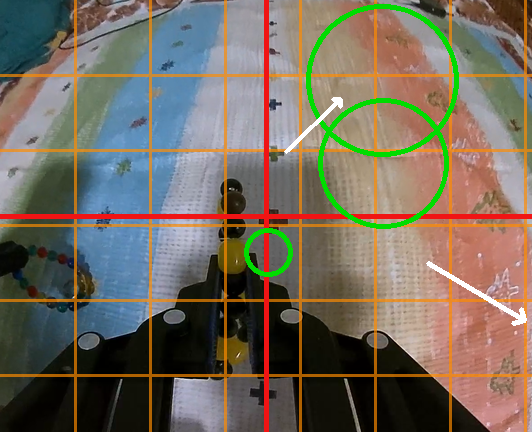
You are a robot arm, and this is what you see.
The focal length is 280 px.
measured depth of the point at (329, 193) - 0.199 metres
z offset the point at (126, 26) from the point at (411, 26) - 0.071 metres
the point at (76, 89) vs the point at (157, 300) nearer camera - the point at (157, 300)
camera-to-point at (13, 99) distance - 0.348 metres
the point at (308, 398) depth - 0.052 metres
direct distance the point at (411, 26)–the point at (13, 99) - 0.779 metres
